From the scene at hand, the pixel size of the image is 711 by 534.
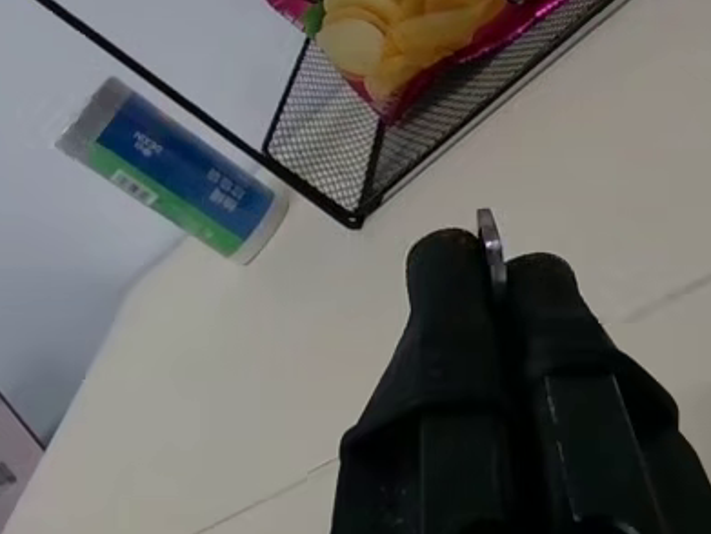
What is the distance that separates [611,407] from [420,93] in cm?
35.5

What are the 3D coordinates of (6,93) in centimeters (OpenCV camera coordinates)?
(-33.0, -16.6, 69.8)

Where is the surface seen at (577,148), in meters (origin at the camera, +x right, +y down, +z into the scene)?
(0.082, -0.044, 0.257)

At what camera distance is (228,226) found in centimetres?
51.3

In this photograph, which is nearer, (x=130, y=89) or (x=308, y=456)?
(x=308, y=456)

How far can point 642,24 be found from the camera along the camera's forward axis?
267mm

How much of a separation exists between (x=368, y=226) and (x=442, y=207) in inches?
2.77

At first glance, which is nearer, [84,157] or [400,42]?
[400,42]

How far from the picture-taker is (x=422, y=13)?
0.34m

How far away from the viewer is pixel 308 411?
31.4 cm

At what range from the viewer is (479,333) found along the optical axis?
75mm

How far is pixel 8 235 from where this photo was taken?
0.85 m

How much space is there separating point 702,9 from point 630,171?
7.1cm

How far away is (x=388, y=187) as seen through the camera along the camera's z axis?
0.37 m

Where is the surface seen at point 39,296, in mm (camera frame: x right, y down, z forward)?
(-391, 37, 924)

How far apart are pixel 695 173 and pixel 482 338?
15.3 centimetres

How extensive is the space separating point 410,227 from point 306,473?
0.12m

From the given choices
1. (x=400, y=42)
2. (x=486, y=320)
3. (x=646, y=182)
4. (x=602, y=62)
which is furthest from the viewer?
(x=400, y=42)

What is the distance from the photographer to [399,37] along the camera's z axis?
0.35 metres

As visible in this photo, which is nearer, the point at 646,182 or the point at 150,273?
the point at 646,182

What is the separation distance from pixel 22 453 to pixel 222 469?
75.9cm

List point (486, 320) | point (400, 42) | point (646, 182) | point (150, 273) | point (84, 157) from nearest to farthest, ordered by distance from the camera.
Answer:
1. point (486, 320)
2. point (646, 182)
3. point (400, 42)
4. point (84, 157)
5. point (150, 273)

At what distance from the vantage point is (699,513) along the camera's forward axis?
0.06 m
